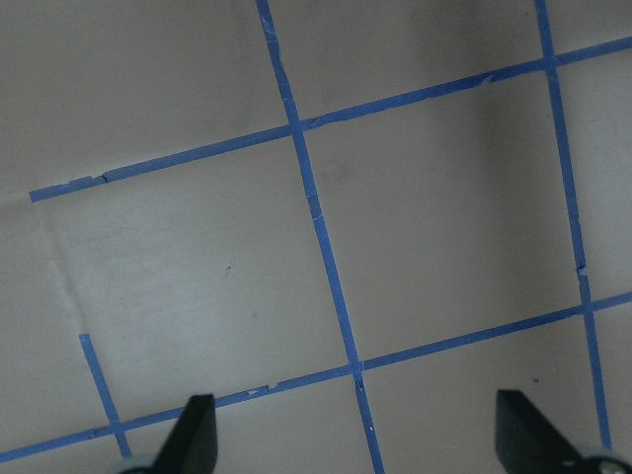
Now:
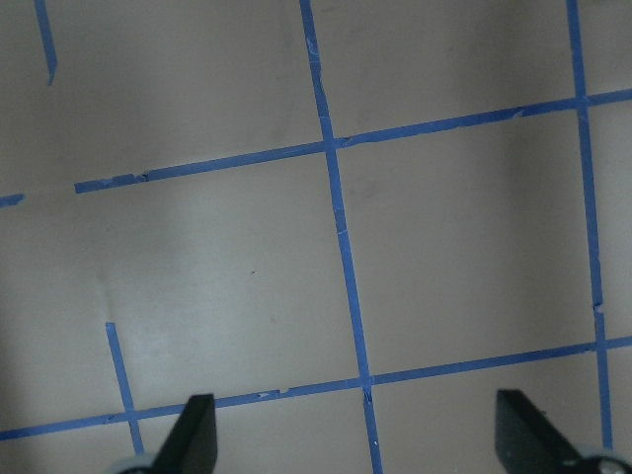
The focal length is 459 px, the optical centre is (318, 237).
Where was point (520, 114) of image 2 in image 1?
[489, 79]
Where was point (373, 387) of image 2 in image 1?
[364, 373]
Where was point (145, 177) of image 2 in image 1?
[105, 178]
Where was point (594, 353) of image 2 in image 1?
[581, 316]
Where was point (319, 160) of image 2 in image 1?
[287, 145]
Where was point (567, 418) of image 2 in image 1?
[559, 383]
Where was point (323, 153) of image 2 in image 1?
[290, 137]
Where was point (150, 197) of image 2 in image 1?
[112, 198]
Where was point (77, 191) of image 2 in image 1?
[33, 199]
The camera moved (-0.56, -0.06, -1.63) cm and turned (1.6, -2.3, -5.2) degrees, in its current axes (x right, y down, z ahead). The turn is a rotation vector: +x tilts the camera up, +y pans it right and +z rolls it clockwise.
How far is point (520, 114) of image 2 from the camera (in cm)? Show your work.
Match in image 1: (489, 79)
Lens distortion: small
Corrected for the turn = (489, 79) rotated by (-1.6, 2.3, 5.2) degrees = (522, 108)
Disparity in y = 108 - 114 = -6 px, too small to triangulate
Estimated depth ≈ 42.9 cm
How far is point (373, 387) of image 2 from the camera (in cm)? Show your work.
Match in image 1: (364, 373)
Lens distortion: small
Corrected for the turn = (364, 373) rotated by (-1.6, 2.3, 5.2) degrees = (370, 392)
Disparity in y = 392 - 387 = 5 px, too small to triangulate
Estimated depth ≈ 47.2 cm
